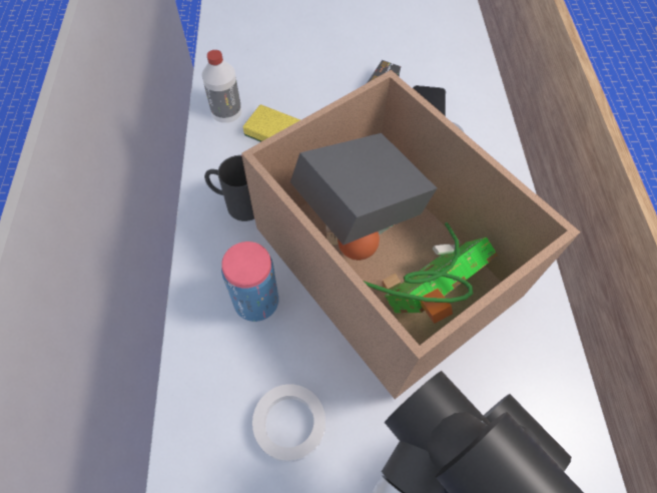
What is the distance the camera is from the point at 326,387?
32.05 inches

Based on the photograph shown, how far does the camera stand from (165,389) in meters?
0.807

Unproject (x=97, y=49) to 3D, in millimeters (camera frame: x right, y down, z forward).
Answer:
(-546, -466, 1182)

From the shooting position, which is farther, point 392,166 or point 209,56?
point 209,56

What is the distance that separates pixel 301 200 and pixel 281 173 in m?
0.120

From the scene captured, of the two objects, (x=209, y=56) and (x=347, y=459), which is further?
(x=209, y=56)

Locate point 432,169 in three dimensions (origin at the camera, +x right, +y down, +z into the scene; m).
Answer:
(0.183, -0.135, 0.899)

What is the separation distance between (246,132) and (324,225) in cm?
27.6

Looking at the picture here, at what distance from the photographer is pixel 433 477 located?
0.490m

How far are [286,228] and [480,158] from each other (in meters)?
0.315

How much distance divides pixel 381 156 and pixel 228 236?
33.1 centimetres

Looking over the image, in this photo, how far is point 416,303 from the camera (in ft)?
2.567

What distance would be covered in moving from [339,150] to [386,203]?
0.396 ft

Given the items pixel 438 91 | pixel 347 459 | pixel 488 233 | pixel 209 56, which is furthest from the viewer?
pixel 438 91

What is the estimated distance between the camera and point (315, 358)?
837 mm

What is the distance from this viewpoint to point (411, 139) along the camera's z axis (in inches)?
35.50

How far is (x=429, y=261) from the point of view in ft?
3.044

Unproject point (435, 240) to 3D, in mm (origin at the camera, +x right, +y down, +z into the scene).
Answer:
(199, -10, 949)

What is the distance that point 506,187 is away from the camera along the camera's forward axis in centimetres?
76.5

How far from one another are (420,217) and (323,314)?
10.63 inches

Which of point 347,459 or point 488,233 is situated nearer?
point 347,459

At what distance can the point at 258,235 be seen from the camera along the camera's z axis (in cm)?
95.1

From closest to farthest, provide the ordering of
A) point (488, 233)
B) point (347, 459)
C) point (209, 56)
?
point (347, 459) → point (488, 233) → point (209, 56)
